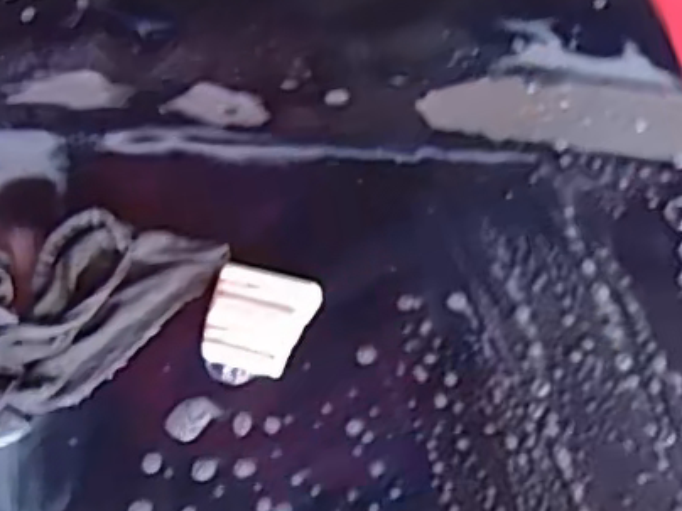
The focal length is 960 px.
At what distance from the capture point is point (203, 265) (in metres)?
0.51

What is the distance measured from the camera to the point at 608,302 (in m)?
0.55

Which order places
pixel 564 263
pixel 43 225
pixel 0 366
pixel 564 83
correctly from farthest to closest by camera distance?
pixel 564 83 → pixel 564 263 → pixel 43 225 → pixel 0 366

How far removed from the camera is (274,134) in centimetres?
56.3

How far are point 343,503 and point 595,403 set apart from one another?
0.481 ft

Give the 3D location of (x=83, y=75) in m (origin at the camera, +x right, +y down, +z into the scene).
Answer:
(-0.156, -0.109, 0.558)

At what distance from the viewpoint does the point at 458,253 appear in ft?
1.79

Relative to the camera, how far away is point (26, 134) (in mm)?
525

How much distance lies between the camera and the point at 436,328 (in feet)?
1.71

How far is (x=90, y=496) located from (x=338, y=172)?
22.3 cm

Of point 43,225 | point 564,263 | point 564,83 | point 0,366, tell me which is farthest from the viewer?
point 564,83

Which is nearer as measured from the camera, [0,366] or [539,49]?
[0,366]

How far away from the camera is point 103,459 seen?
0.46 meters

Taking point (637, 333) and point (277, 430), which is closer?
point (277, 430)

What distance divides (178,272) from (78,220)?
0.201 feet

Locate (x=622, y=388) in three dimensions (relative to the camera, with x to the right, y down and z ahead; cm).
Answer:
(14.6, 6.8, 53.0)

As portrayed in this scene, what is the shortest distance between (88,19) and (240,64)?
10.2cm

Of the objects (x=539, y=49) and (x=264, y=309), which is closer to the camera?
(x=264, y=309)

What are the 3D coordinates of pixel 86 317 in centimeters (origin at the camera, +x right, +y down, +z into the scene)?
(-12.8, 3.1, 47.5)

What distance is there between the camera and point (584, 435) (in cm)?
51.3

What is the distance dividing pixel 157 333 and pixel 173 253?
0.04 m

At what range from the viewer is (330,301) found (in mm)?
514

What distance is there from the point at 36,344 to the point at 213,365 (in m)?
0.09
